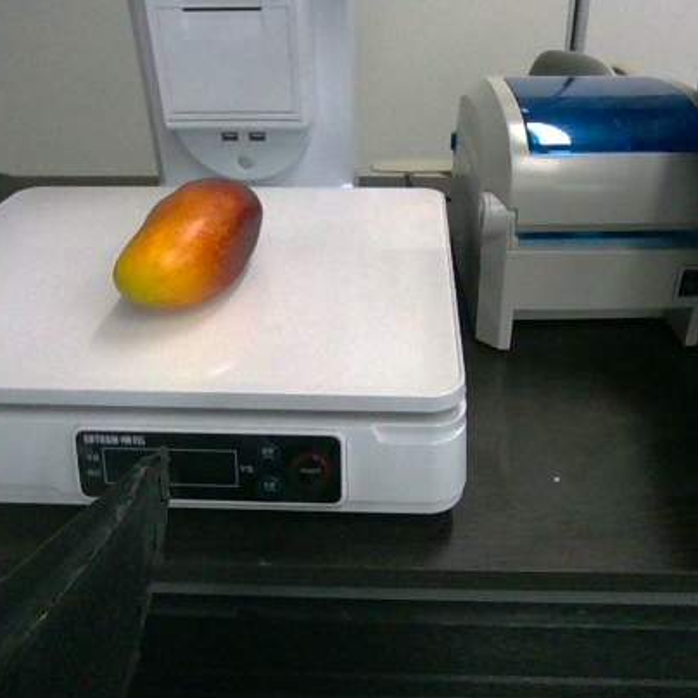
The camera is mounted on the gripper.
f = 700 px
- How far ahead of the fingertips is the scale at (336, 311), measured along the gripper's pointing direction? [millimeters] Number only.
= 272
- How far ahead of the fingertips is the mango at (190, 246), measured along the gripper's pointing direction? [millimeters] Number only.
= 267
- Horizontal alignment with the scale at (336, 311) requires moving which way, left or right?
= left
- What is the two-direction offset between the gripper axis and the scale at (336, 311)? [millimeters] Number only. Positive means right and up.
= (-38, -128)
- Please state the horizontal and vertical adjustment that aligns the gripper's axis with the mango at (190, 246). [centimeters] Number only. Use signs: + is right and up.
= (-11.5, -8.5)
